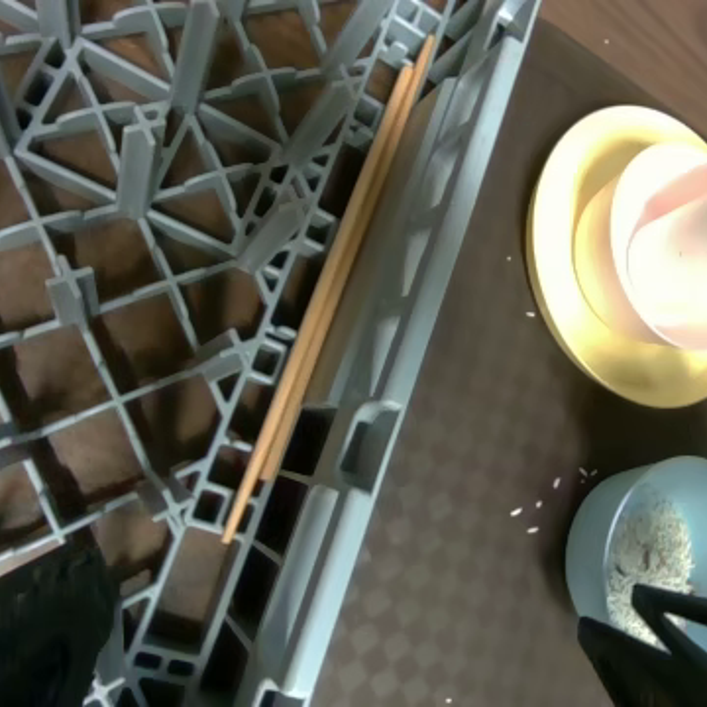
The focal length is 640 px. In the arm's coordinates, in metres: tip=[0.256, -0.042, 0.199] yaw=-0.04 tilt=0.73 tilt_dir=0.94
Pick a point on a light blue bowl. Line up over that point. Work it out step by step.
Light blue bowl: pixel (690, 480)
Going straight down, the gripper lands at: (199, 489)
Gap right in the image ≈ 0.263 m
Gap up in the image ≈ 0.001 m
Image right, in the arm's axes = (cos(yaw), sin(yaw)) = (cos(-0.04), sin(-0.04)) = (0.999, -0.040)
Image up, in the arm's axes = (-sin(yaw), cos(yaw)) = (0.040, 0.999)
Move = gap right × image right + gap up × image up = 0.263 × (0.999, -0.040) + 0.001 × (0.040, 0.999) = (0.263, -0.010) m
Goal = tip + move = (0.256, -0.042) + (0.263, -0.010) = (0.519, -0.052) m
Distance to move = √(0.263² + (-0.010)²) = 0.263 m
Already lined up (within 0.02 m)? 0.263 ≥ 0.02, so no
